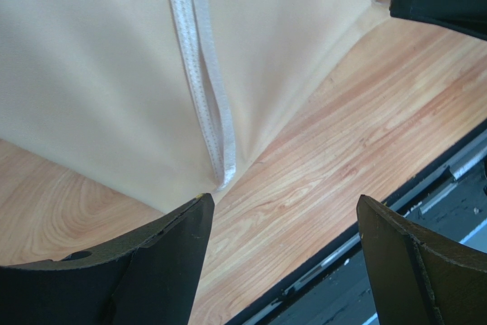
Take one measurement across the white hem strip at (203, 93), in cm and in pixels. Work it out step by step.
True span: about 2.2 cm
Edges: (190, 96), (224, 89)
Span in the image = sqrt((224 - 190)^2 + (96 - 89)^2) = 35 px
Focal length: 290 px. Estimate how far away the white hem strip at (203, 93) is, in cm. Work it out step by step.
Depth = focal length * true span / span in the image = 290 * 2.2 / 35 = 18.2 cm
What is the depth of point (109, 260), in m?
0.067
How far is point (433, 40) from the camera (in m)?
0.251
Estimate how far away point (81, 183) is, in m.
0.182
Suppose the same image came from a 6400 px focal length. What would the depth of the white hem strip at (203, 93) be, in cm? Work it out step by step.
Depth = focal length * true span / span in the image = 6400 * 2.2 / 35 = 402.3 cm
